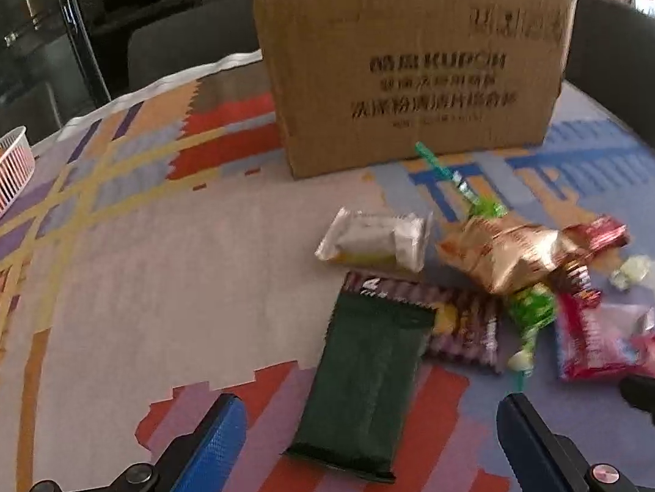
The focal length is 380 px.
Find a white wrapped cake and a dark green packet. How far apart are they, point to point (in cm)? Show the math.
White wrapped cake: pixel (376, 243), depth ≈ 20.8 cm
Dark green packet: pixel (368, 385), depth ≈ 16.9 cm
Difference in the image plane ≈ 7.0 cm
Depth difference = 20.8 − 16.9 = 3.9 cm
Distance = √(difference in the image plane² + depth difference²) = √(7.0² + 3.9²) = 8.0 cm
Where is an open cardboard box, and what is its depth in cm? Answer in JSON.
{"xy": [412, 65], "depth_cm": 21.8}
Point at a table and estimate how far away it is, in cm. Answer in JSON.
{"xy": [600, 172], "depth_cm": 27.9}
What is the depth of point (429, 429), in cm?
16.8
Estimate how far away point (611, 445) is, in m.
0.15
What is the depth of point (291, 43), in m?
0.19
